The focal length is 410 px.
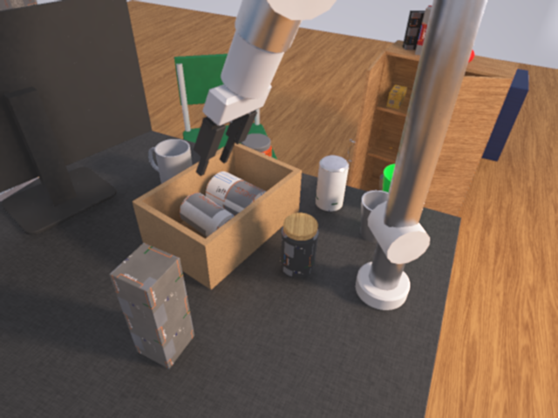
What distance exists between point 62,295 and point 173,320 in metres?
0.29

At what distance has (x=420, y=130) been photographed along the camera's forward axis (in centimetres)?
54.8

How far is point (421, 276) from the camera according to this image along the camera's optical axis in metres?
0.83

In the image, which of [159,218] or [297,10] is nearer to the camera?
[297,10]

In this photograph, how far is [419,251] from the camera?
0.68 meters

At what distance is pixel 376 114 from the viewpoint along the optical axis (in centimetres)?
223.4

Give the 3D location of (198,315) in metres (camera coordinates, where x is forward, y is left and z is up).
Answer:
(0.746, 0.147, -0.195)

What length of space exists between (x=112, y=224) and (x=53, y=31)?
411mm

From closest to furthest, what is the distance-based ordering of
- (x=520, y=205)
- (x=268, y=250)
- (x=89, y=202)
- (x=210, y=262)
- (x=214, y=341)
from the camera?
(x=214, y=341), (x=210, y=262), (x=268, y=250), (x=89, y=202), (x=520, y=205)

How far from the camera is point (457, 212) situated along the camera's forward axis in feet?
7.40

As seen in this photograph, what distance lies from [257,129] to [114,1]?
1.38 m

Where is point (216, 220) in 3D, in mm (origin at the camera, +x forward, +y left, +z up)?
(834, 127, -24)

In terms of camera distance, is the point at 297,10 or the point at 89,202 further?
the point at 89,202

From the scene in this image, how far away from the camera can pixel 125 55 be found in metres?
0.95

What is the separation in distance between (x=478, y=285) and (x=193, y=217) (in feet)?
5.53

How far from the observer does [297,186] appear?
3.022 feet

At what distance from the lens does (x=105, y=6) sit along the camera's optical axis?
0.86 m

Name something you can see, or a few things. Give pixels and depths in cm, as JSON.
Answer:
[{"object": "box", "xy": [154, 303], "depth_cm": 56.5}, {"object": "jar", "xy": [203, 213], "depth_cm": 84.5}, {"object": "mug", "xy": [173, 162], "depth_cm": 97.0}]
